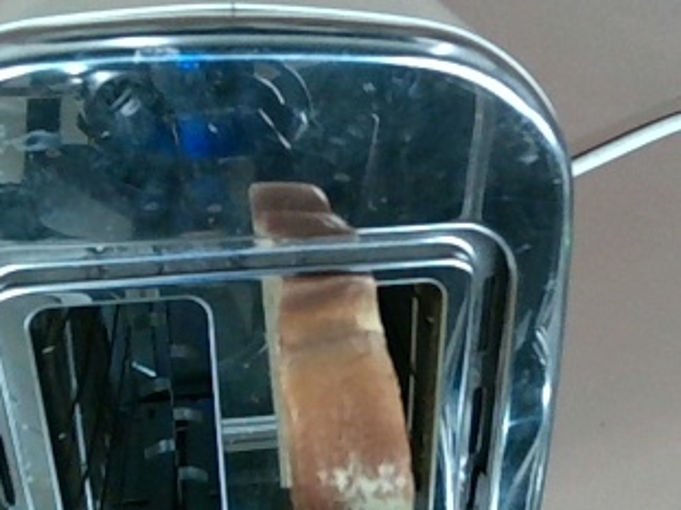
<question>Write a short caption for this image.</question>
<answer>A slice of bread sits in a slot of a shiny chrome toaster, seen from above.</answer>
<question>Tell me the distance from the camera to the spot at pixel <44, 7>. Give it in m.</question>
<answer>around 0.174 m</answer>
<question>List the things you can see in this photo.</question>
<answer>A shiny metal toaster, a slice of bread in one of its slots, and a white cord on a plain surface.</answer>
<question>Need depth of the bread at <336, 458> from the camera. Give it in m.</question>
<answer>around 0.145 m</answer>
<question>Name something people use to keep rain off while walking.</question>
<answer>An umbrella</answer>
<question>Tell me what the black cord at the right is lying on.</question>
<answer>The cord at the right is white rather than black, and it runs over a plain pinkish-grey surface.</answer>
